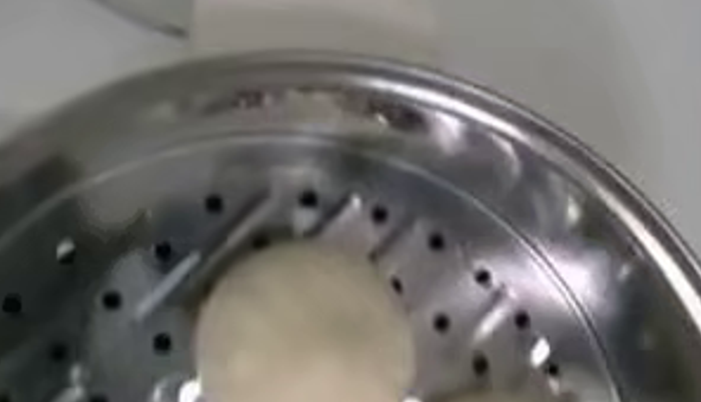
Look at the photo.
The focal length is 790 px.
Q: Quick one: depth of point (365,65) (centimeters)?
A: approximately 22.5 centimeters
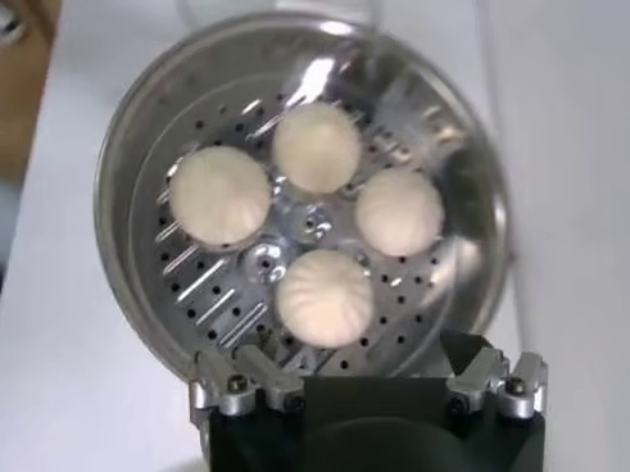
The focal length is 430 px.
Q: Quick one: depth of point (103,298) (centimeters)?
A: approximately 46.5 centimeters
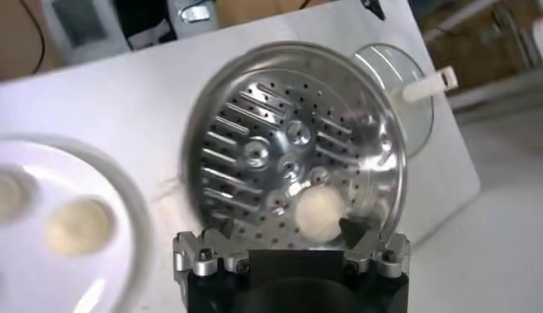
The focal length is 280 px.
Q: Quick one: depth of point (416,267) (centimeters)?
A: approximately 58.9 centimeters
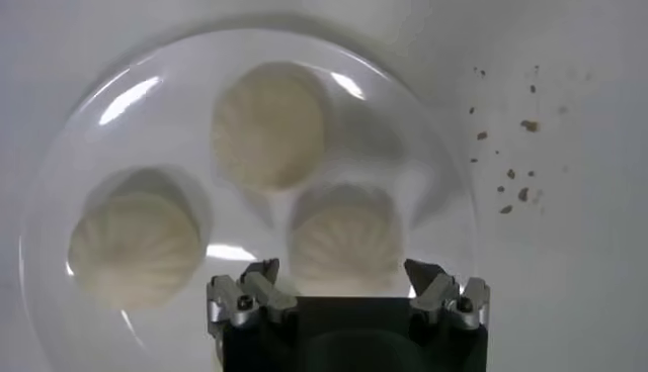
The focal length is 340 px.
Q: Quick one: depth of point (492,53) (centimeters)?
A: approximately 26.2 centimeters
